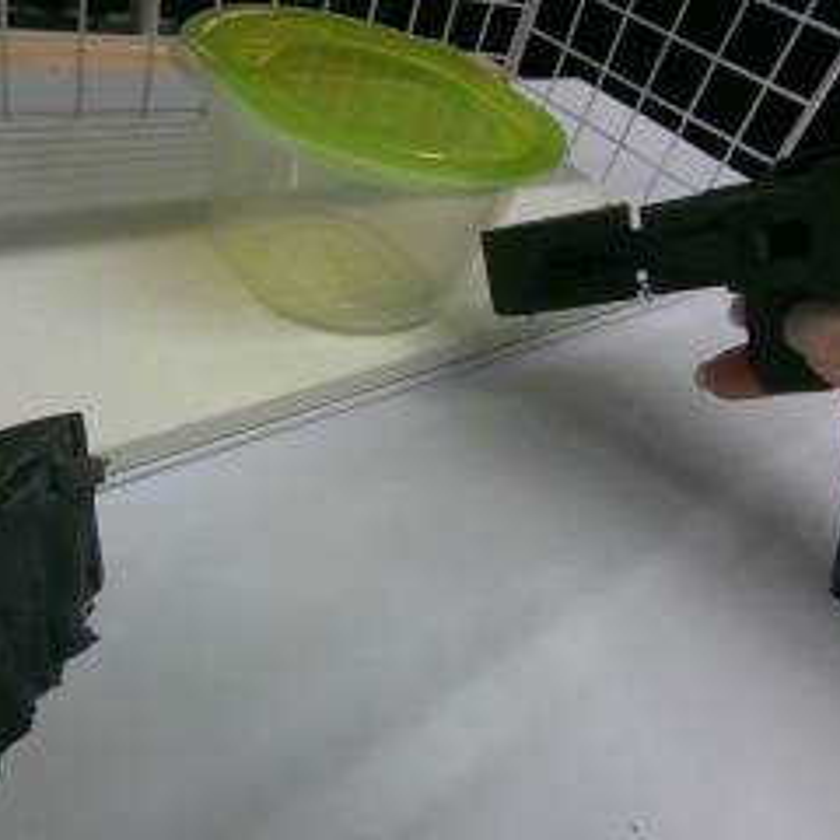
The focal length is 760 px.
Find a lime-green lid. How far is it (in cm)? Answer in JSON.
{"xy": [362, 96], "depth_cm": 23.6}
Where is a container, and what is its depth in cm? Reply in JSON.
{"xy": [376, 141], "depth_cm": 18.3}
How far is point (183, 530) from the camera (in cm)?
17.7
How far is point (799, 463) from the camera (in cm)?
27.2
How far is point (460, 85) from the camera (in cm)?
23.8
